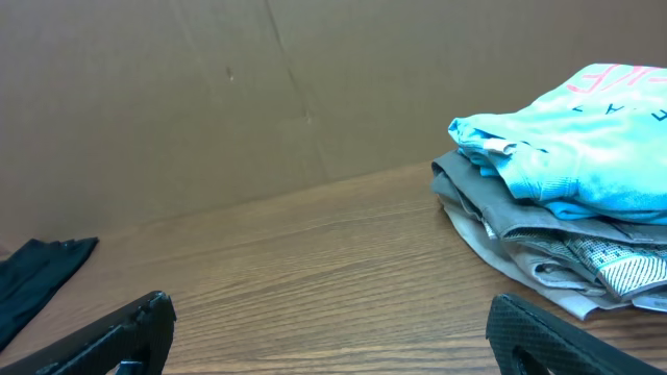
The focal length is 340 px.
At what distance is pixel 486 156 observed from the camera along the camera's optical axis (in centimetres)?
32.3

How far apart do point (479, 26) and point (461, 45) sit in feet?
0.116

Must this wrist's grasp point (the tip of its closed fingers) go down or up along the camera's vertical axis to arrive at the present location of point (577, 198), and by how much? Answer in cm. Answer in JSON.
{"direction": "up", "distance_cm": 2.6}

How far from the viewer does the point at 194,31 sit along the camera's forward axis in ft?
1.762

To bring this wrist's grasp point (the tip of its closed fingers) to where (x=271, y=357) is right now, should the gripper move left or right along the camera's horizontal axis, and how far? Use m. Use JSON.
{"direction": "left", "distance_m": 0.056}

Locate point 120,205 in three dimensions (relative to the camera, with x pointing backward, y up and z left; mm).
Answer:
(-719, -42, 450)

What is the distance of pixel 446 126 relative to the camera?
580 millimetres

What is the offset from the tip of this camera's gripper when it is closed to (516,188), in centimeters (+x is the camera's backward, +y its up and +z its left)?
(-17.6, 3.3, -15.0)

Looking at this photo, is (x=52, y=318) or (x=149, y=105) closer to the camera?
(x=52, y=318)

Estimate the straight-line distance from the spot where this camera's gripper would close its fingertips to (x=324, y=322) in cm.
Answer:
26.9

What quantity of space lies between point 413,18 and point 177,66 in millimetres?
389

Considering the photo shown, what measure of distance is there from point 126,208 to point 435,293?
66.8cm

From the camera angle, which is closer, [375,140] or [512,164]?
[512,164]

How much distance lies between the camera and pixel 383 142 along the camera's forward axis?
0.603 metres

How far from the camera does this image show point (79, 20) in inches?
21.26

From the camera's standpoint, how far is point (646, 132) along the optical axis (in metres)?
0.253

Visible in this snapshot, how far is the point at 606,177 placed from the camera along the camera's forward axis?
9.38 inches

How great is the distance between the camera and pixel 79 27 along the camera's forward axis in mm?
545

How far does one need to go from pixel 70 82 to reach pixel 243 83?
0.313 m

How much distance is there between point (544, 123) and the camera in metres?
0.337

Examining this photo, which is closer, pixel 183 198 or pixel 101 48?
pixel 101 48

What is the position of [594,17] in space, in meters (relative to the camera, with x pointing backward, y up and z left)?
(-0.485, 0.245, -0.383)

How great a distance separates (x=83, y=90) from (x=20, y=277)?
1.211 ft

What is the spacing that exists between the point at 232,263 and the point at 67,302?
0.286m

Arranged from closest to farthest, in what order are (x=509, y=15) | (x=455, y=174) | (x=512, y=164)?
(x=512, y=164)
(x=455, y=174)
(x=509, y=15)

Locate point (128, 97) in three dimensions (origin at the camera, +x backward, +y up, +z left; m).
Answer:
(-0.598, 0.158, 0.360)

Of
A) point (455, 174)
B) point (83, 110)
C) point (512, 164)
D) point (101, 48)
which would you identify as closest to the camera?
point (512, 164)
